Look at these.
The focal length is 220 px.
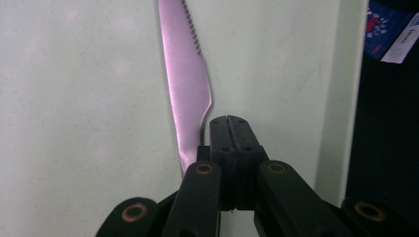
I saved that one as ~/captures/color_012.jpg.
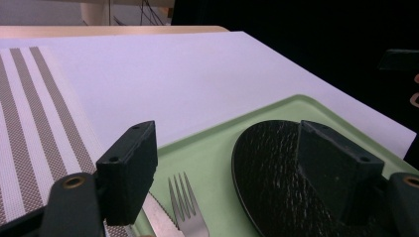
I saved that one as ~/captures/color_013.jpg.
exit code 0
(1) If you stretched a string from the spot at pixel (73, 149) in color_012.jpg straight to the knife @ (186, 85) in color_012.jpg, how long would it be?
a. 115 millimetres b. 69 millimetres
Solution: b
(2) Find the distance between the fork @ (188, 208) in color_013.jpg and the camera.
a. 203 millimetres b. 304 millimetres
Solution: a
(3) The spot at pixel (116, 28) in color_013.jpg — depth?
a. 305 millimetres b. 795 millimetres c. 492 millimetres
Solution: c
